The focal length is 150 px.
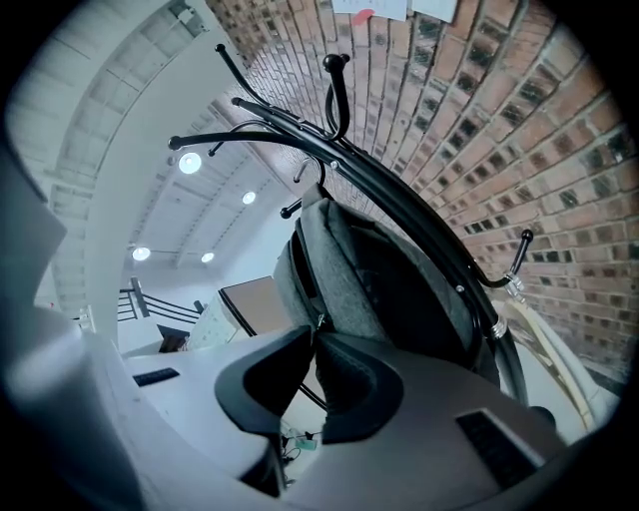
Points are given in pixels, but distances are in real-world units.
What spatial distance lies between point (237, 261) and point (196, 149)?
14.145ft

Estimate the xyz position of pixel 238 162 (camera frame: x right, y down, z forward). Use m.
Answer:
(-2.498, -2.883, 4.065)

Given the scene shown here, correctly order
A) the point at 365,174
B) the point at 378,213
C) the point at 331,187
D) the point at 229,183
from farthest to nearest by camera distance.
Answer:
the point at 229,183 > the point at 331,187 > the point at 378,213 > the point at 365,174

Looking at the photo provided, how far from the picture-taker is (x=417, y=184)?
1.948 ft

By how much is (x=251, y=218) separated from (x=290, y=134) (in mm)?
6212

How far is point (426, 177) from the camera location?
1.691 feet

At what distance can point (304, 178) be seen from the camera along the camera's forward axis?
232.0 centimetres

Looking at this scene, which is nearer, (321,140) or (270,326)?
(321,140)

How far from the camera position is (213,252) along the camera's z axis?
588.6cm

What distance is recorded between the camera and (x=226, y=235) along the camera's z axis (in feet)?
19.427

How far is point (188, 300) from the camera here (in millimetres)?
3824

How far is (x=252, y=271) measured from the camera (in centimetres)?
576.2

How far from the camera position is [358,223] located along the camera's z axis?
0.475 feet

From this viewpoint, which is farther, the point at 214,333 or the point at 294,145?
the point at 214,333

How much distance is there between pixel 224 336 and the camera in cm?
123.2

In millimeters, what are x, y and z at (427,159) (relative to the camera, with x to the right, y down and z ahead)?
(419, -354, 441)

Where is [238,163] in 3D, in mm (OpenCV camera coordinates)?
(-2506, -2860, 4086)

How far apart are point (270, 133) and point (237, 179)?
559.7 centimetres

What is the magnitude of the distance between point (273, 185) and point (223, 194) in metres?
1.963

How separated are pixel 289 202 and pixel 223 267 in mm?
3995

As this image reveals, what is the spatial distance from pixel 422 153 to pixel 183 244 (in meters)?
6.554

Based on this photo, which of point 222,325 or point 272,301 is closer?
point 222,325

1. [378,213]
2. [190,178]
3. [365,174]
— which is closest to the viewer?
[365,174]
